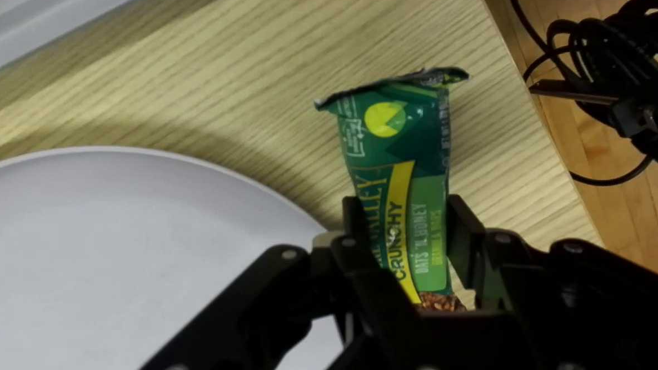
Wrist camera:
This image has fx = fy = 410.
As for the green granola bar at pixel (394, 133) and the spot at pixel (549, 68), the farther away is the spot at pixel (549, 68).
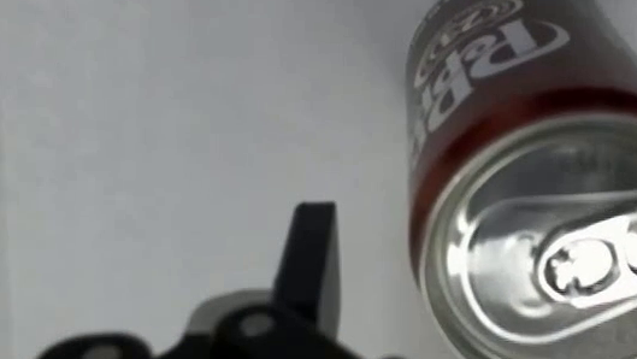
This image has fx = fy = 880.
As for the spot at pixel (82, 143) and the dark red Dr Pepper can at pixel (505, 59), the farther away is the spot at pixel (82, 143).
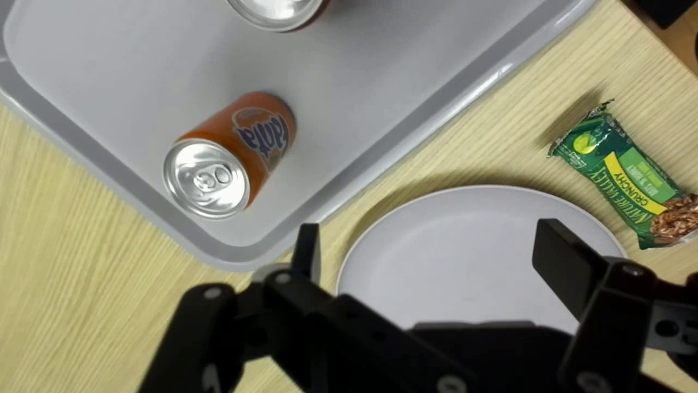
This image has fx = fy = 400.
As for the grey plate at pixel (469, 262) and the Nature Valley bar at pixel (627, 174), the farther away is the grey plate.
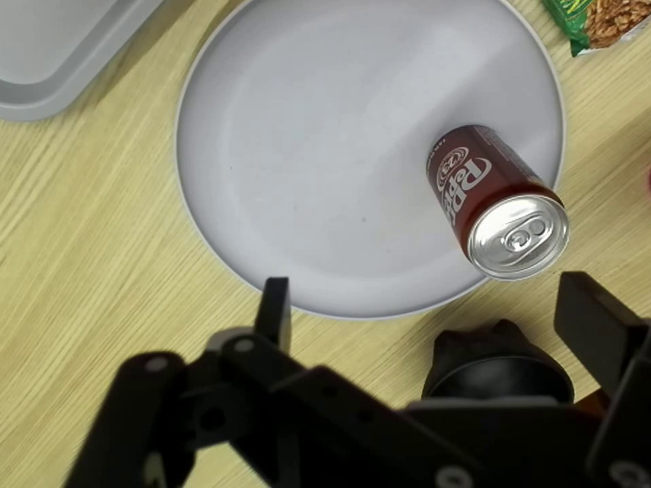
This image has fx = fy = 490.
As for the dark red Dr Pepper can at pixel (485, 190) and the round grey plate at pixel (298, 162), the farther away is the round grey plate.
